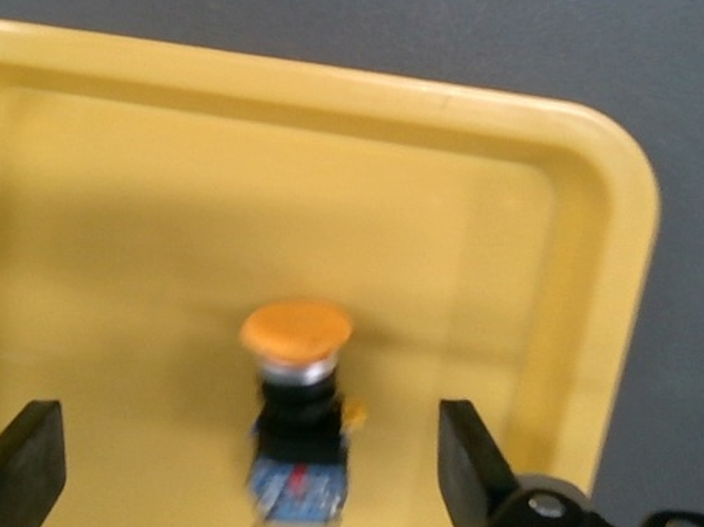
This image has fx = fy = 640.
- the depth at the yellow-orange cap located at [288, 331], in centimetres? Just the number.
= 22.5
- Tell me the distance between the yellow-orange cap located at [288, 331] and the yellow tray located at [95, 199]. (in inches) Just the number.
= 3.6
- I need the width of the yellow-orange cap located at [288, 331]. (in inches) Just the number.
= 1.5
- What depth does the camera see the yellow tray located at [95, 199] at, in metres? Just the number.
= 0.248
